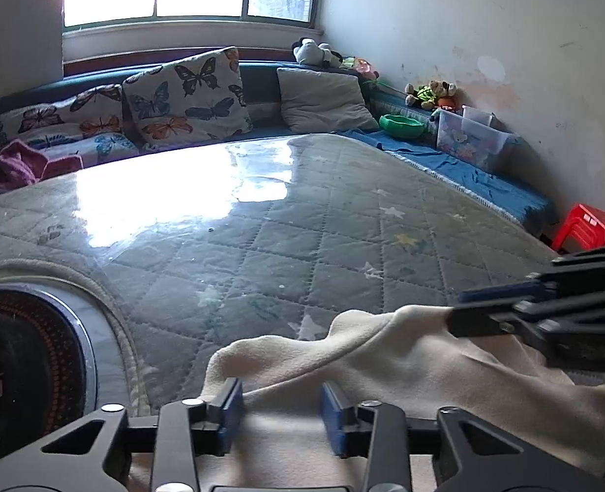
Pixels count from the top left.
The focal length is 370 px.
more distant: the big table at pixel (328, 229) or the spot at pixel (510, 93) = The spot at pixel (510, 93).
distance from camera to the spot at pixel (146, 235) = 0.304 m.
straight-line distance the big table at pixel (328, 229) to the spot at pixel (281, 415) = 0.219 m.
